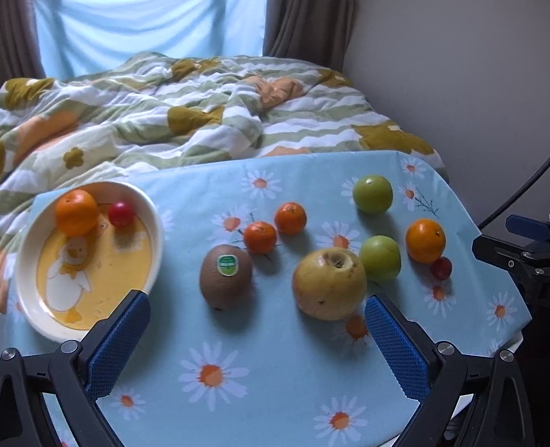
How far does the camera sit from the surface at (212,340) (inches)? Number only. 8.7
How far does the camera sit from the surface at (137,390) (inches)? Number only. 6.9
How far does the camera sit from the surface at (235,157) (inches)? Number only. 23.8
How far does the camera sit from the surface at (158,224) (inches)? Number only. 9.5
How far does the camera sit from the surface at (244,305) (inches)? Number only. 9.7
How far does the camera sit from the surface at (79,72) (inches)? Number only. 37.2
